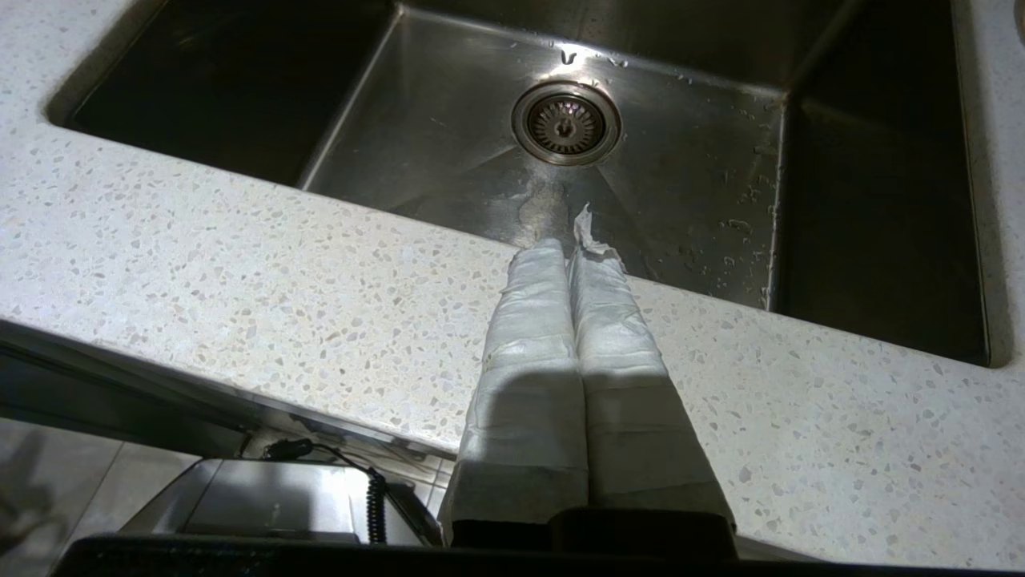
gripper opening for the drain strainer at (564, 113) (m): 0.12
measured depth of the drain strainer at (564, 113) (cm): 58
